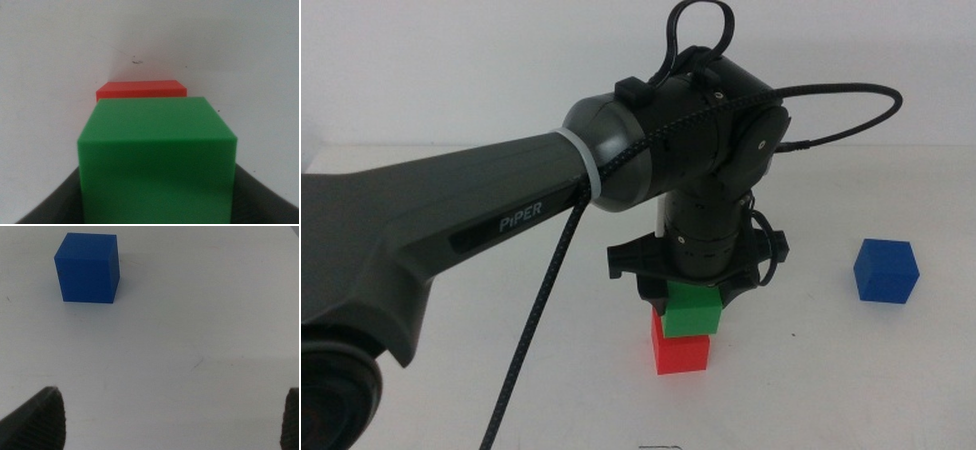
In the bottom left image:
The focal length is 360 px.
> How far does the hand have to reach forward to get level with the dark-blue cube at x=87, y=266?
About 23.3cm.
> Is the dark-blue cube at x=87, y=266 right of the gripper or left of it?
Left, as far as I can tell.
